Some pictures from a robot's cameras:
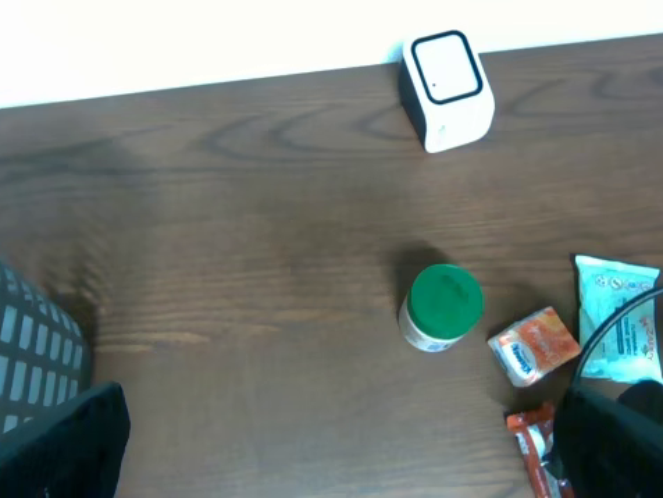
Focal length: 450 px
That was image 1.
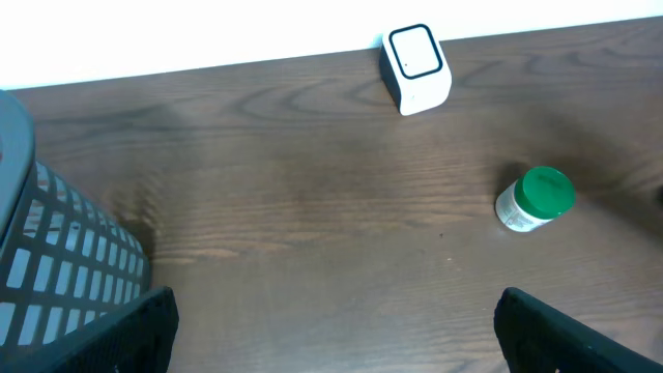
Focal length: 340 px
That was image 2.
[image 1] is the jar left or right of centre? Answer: Right
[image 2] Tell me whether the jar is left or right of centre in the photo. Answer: Right
